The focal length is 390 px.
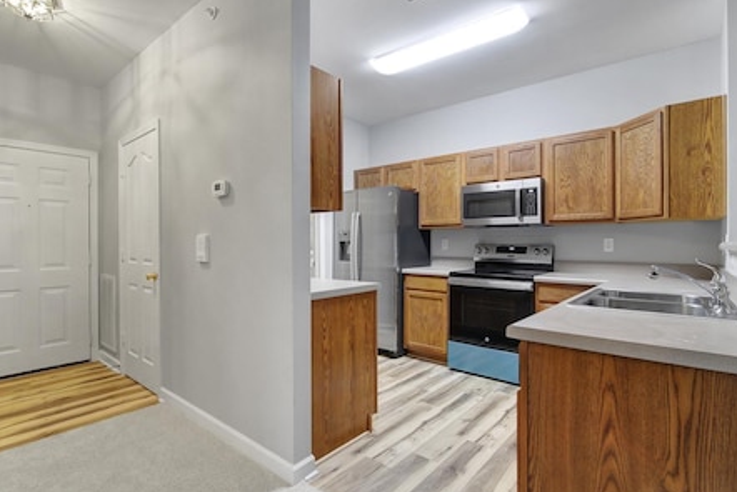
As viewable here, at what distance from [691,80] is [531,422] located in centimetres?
341

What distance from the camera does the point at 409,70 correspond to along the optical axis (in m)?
3.59

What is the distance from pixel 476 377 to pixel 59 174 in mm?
4267

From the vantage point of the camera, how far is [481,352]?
3483 mm

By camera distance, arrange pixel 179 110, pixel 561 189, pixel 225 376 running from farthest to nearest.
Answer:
pixel 561 189
pixel 179 110
pixel 225 376

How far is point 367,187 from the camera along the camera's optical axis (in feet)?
15.3

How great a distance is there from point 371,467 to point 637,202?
8.93 feet

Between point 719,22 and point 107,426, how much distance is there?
16.4 ft

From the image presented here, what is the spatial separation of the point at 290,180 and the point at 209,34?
1298 millimetres

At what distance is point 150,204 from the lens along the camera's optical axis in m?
3.05

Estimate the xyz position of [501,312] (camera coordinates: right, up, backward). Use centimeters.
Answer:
(114, -58, -341)

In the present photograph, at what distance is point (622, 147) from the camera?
3.19 meters

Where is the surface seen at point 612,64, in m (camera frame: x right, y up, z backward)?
(2.15, 1.59, -3.57)

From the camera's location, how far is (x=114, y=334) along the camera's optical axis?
11.8 ft

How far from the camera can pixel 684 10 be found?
2750 mm

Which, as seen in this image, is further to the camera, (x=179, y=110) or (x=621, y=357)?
(x=179, y=110)

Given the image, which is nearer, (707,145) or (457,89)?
(707,145)

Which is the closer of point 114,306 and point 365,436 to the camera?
point 365,436

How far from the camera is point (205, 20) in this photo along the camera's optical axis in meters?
2.51

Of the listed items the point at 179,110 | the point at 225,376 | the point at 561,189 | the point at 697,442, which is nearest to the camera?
the point at 697,442

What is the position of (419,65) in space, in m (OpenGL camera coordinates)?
(0.43, 1.55, -3.46)

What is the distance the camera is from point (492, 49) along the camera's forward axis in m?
3.23

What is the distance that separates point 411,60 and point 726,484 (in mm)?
3192
